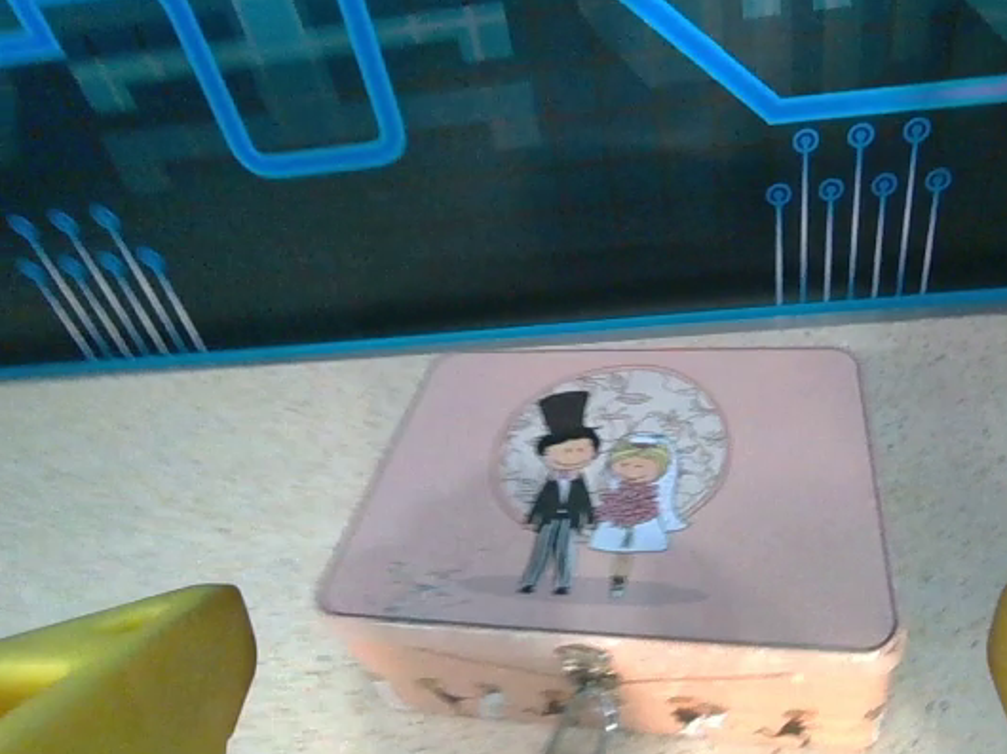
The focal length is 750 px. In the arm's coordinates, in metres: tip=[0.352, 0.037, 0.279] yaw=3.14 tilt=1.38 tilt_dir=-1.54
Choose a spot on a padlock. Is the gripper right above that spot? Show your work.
Padlock: at (570, 747)
Where the gripper would land: below the picture
Error right in the picture: about -0.061 m
Error up in the picture: about 0.105 m
Picture right, in the arm's axes = (cos(yaw), sin(yaw)) = (cos(3.14), sin(3.14)) = (-1.000, 0.002)
Picture up, in the arm's axes = (-sin(yaw), cos(yaw)) = (-0.002, -1.000)
Move = error right * picture right + error up * picture up = -0.061 * (-1.000, 0.002) + 0.105 * (-0.002, -1.000) = (0.061, -0.105) m
Goal = tip + move = (0.352, 0.037) + (0.061, -0.105) = (0.413, -0.068) m
Length of the move = sqrt(0.061^2 + (-0.105)^2) = 0.121 m
Lined up (within 0.02 m)? 0.121 >= 0.02, so no
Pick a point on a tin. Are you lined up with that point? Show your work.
Tin: at (626, 490)
Where the gripper would land: below the picture
Error right in the picture: about -0.022 m
Error up in the picture: about 0.180 m
Picture right, in the arm's axes = (cos(yaw), sin(yaw)) = (cos(3.14), sin(3.14)) = (-1.000, 0.002)
Picture up, in the arm's axes = (-sin(yaw), cos(yaw)) = (-0.002, -1.000)
Move = error right * picture right + error up * picture up = -0.022 * (-1.000, 0.002) + 0.180 * (-0.002, -1.000) = (0.022, -0.180) m
Goal = tip + move = (0.352, 0.037) + (0.022, -0.180) = (0.374, -0.143) m
Length of the move = sqrt(0.022^2 + (-0.180)^2) = 0.181 m
Lined up (within 0.02 m)? 0.181 >= 0.02, so no
